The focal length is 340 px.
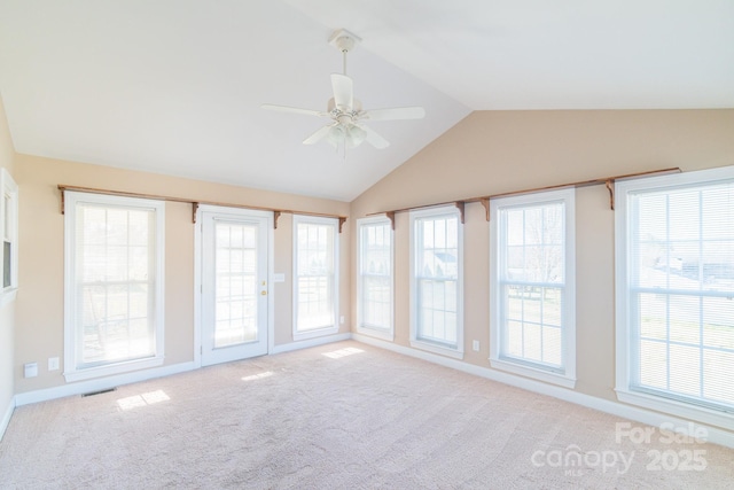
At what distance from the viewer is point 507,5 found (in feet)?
6.15

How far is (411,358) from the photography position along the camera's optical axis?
4.90 metres

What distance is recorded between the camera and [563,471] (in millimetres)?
2346

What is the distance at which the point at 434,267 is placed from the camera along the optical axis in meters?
4.82

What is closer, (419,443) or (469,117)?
(419,443)

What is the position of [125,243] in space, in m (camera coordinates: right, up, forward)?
(-2.84, 0.01, 3.98)

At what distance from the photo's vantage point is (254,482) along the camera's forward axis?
2.20 metres

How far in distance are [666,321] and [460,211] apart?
2287mm

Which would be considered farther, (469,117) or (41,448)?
(469,117)

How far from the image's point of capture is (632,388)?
3.08 metres

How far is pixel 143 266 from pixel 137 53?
8.13 feet

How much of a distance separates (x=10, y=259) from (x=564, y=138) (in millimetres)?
5522

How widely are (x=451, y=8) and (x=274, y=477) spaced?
3181 mm

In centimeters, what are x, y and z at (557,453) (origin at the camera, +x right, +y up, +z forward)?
(143, -157, 254)

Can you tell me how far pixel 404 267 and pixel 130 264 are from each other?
11.7ft

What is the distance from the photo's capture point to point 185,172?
14.0 feet

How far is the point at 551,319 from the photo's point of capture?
12.0 feet

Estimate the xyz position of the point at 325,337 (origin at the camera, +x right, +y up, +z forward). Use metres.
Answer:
(-0.71, -1.58, 5.75)

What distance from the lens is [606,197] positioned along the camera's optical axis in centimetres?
324

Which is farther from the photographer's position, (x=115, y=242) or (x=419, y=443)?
(x=115, y=242)

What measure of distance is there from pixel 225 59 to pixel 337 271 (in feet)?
12.3

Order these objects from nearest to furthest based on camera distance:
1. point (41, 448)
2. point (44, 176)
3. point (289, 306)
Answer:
point (41, 448), point (44, 176), point (289, 306)

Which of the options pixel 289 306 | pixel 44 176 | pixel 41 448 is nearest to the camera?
pixel 41 448
